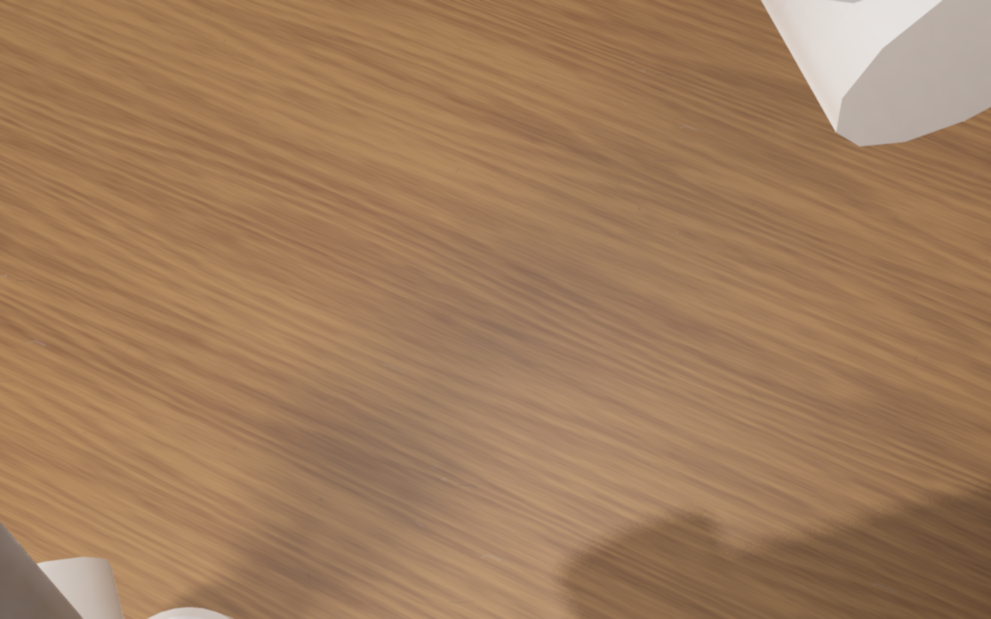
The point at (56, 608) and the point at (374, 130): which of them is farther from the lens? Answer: the point at (374, 130)
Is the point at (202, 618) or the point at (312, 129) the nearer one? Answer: the point at (202, 618)
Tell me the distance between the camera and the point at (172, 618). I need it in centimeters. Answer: 45.0cm
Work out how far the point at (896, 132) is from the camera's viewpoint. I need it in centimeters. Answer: 18.3cm
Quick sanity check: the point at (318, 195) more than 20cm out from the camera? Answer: yes
